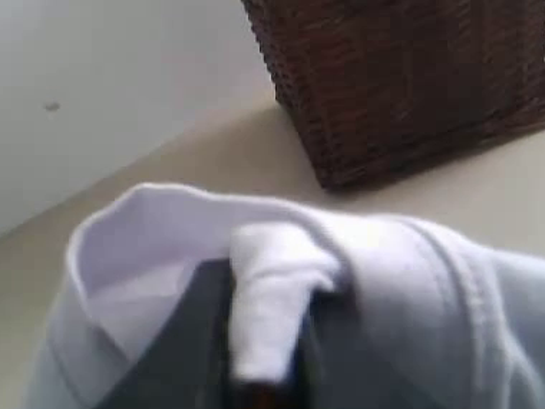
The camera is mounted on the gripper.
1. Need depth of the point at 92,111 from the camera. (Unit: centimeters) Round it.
83 cm
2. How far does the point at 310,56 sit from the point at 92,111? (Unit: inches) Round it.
12 in
